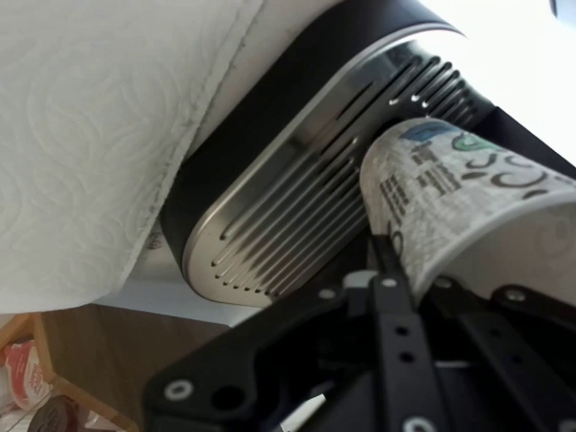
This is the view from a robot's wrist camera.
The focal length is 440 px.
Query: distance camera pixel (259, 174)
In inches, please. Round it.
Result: Seen from the camera, pixel (259, 174) lies at a depth of 8 inches.
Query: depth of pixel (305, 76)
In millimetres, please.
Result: From the lens, pixel (305, 76) is about 193 millimetres away.
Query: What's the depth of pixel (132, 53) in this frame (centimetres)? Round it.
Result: The z-distance from the camera to pixel (132, 53) is 17 centimetres.
